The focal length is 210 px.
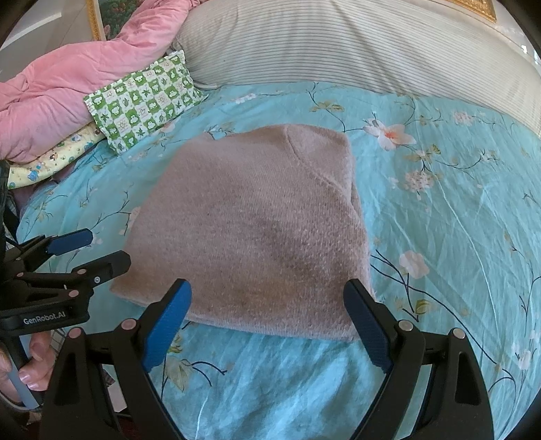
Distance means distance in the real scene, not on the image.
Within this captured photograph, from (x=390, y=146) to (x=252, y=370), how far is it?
0.358m

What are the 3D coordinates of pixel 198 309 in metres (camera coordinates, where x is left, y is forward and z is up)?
(0.051, 0.136, -0.063)

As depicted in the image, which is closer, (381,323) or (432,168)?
(381,323)

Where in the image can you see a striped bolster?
[338,46]

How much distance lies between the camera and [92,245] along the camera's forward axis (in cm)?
24.3

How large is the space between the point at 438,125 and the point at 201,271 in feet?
1.557

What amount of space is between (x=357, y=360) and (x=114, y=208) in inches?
15.26

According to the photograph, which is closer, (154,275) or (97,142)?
(154,275)

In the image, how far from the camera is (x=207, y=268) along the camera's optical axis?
0.491ft

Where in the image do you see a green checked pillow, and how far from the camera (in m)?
(144, 97), 0.430 m

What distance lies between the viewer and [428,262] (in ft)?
0.503

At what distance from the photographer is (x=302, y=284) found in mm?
133

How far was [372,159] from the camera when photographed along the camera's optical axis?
0.281 metres

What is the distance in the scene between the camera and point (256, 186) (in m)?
0.184

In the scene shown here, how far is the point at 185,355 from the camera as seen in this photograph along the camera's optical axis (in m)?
0.139

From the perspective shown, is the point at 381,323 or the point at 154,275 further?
the point at 154,275

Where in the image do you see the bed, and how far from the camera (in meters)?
[442, 236], 0.164 meters

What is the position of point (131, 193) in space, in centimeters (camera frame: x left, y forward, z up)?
(23.8, 31.1, 4.8)

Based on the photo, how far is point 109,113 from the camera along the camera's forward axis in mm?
368

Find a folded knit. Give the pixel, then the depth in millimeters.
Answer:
[254,230], 158 millimeters

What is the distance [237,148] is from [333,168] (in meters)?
0.114
